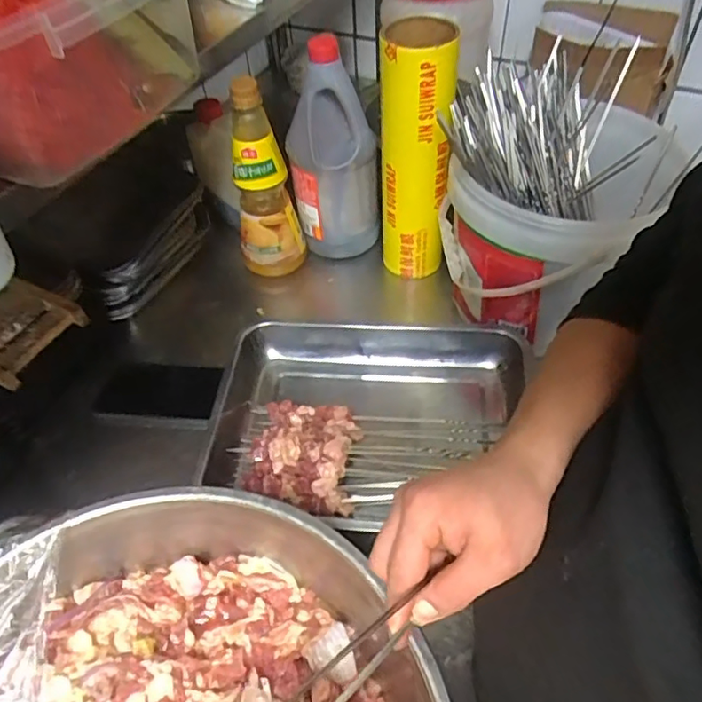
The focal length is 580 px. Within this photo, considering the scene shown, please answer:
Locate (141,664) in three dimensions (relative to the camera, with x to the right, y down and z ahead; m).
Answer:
(-0.156, 0.234, 0.438)

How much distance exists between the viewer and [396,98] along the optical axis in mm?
669

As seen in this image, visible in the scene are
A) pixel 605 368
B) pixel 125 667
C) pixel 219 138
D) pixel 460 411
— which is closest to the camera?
pixel 605 368

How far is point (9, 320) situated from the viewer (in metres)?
0.587

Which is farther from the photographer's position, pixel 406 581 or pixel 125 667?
pixel 125 667

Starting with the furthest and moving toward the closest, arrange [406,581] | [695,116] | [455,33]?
[695,116] → [455,33] → [406,581]

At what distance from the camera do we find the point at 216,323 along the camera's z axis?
814 millimetres

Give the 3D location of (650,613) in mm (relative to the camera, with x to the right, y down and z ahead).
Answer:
(138, 121, 267)

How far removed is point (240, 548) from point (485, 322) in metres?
0.396

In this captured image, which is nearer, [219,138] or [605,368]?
[605,368]

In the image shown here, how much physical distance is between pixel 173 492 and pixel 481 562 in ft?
0.858

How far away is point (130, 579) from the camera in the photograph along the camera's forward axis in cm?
49.9

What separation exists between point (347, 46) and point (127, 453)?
37.94 inches

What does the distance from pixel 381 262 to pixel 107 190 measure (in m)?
0.396

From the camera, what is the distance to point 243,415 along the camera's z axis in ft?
2.312

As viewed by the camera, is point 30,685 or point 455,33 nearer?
point 30,685

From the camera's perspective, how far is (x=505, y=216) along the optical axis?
0.573 m

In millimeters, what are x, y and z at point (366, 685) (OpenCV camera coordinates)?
(13, 262, 457)

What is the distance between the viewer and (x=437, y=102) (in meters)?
0.646

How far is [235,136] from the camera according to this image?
72.1 centimetres

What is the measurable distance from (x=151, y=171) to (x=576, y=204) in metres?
0.553

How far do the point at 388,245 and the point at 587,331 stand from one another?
0.445 meters

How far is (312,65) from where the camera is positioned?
2.292 ft
